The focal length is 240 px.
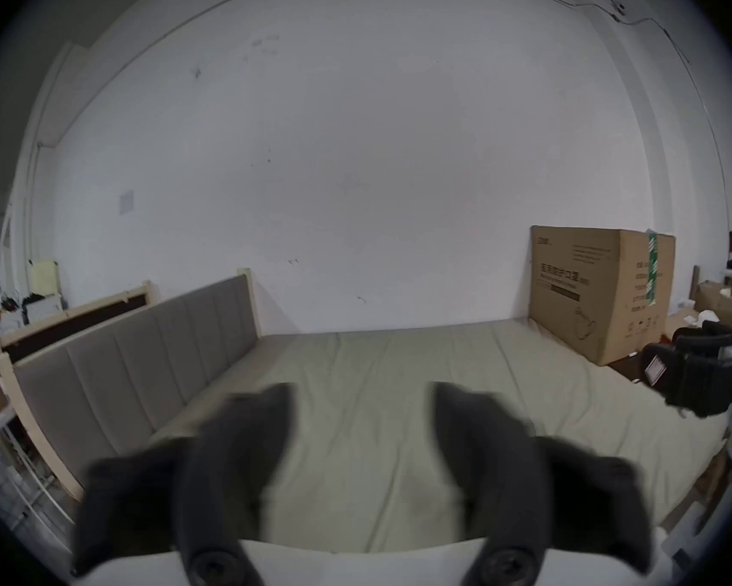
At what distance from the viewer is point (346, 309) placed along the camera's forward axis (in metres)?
1.231

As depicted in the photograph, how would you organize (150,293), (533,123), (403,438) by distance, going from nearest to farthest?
(403,438) < (533,123) < (150,293)

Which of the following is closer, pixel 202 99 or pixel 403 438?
pixel 403 438

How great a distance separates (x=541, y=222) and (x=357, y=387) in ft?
4.012

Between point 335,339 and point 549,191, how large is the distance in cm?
138.9

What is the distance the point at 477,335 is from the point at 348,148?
42.13 inches

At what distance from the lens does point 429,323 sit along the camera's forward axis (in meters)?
1.225

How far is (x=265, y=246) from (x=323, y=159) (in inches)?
20.80

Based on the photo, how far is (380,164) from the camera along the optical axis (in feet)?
3.466

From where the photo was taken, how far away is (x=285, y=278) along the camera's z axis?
47.68 inches

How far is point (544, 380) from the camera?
2.081 feet

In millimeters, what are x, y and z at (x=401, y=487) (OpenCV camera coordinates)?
(72, 390, 387)

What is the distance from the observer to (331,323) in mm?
1252

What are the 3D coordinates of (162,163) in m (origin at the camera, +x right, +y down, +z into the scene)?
(-1.324, -0.832, 1.064)

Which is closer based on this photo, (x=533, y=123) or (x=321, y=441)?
(x=321, y=441)

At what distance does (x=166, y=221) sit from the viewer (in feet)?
3.796

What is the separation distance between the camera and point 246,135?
1.035m

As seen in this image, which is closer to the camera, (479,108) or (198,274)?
(479,108)

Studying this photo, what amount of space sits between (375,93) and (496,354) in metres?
1.322

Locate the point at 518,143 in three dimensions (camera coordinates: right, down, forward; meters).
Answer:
(0.807, -0.773, 0.964)

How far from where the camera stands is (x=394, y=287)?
119.3cm

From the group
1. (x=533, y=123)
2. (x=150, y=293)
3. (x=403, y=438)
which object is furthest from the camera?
(x=150, y=293)

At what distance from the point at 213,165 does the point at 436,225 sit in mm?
1258
